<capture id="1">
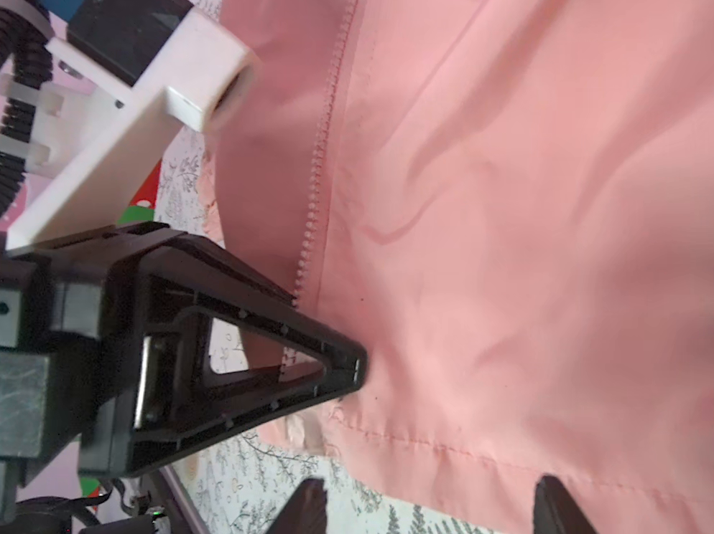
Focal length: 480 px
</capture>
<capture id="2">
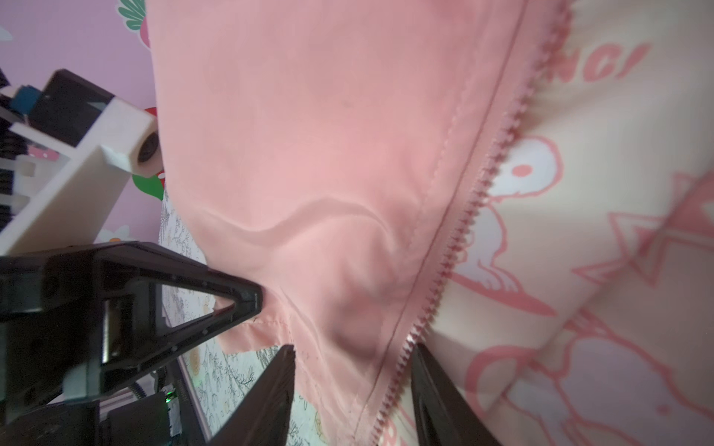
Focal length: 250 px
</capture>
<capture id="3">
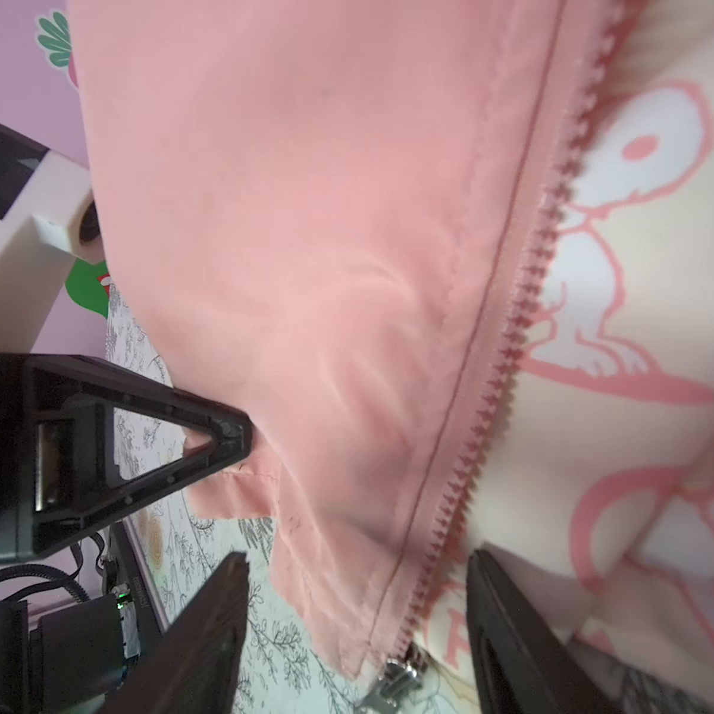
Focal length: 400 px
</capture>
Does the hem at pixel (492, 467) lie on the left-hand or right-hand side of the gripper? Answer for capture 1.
right
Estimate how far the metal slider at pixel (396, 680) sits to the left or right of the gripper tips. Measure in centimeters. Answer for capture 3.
1.2 centimetres to the right
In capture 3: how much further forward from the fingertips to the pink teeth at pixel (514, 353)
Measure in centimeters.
0.9 centimetres
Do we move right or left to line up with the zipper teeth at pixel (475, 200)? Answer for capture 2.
right
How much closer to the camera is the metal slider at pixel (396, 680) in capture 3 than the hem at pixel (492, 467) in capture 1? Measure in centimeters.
4.7 centimetres
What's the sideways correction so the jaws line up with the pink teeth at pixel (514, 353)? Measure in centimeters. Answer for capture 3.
3.2 centimetres to the right
